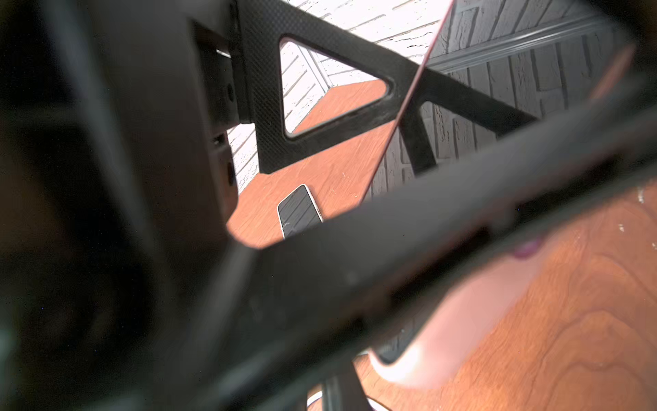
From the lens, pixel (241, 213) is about 571 mm away.
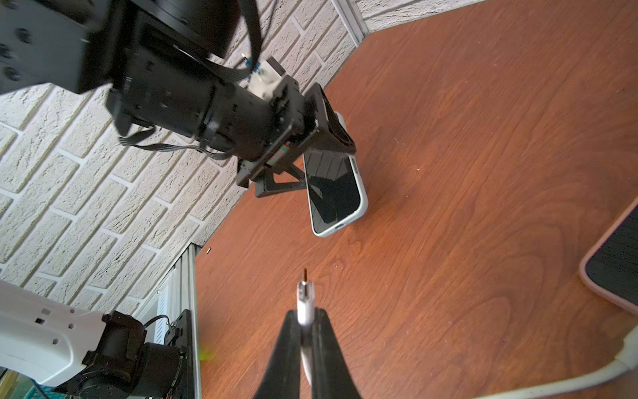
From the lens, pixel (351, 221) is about 248 mm away.
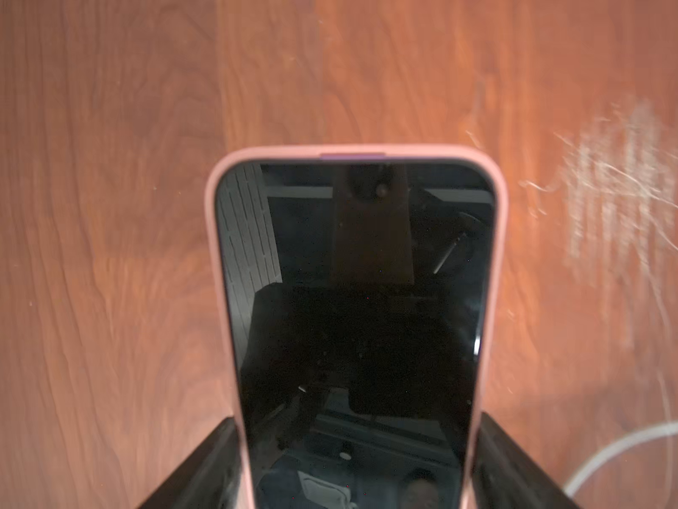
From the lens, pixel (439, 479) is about 81 mm away.
